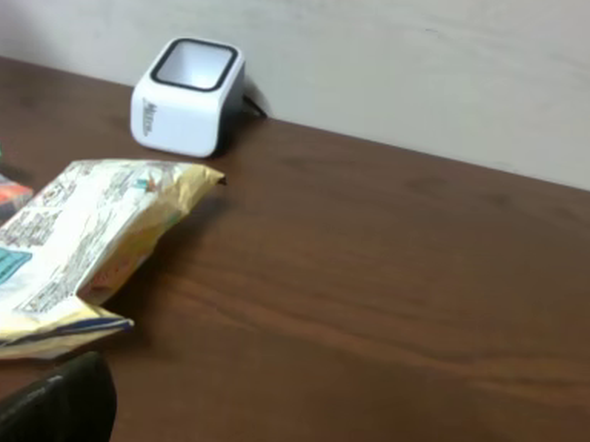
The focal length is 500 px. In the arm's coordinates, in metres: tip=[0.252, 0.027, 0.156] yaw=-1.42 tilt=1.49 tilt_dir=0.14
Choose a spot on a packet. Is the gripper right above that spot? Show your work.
Packet: at (6, 307)
Where the gripper would land: below the picture
Offset right in the picture ≈ -0.160 m
Offset up in the picture ≈ 0.123 m
Picture right, in the arm's axes = (cos(yaw), sin(yaw)) = (cos(-1.42), sin(-1.42)) = (0.150, -0.989)
Picture up, in the arm's axes = (-sin(yaw), cos(yaw)) = (0.989, 0.150)
Move = offset right × picture right + offset up × picture up = -0.160 × (0.150, -0.989) + 0.123 × (0.989, 0.150) = (0.098, 0.177) m
New position = tip + move = (0.252, 0.027) + (0.098, 0.177) = (0.350, 0.204) m
Length of the move = √(0.098² + 0.177²) = 0.202 m
Lined up (within 0.02 m)? 0.202 ≥ 0.02, so no
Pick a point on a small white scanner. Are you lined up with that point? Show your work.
Small white scanner: at (188, 94)
Where the gripper would land: below the picture
Offset right in the picture ≈ -0.159 m
Offset up in the picture ≈ 0.412 m
Picture right, in the arm's axes = (cos(yaw), sin(yaw)) = (cos(-1.42), sin(-1.42)) = (0.150, -0.989)
Picture up, in the arm's axes = (-sin(yaw), cos(yaw)) = (0.989, 0.150)
Move = offset right × picture right + offset up × picture up = -0.159 × (0.150, -0.989) + 0.412 × (0.989, 0.150) = (0.384, 0.219) m
New position = tip + move = (0.252, 0.027) + (0.384, 0.219) = (0.636, 0.246) m
Length of the move = √(0.384² + 0.219²) = 0.442 m
Lined up (within 0.02 m)? 0.442 ≥ 0.02, so no
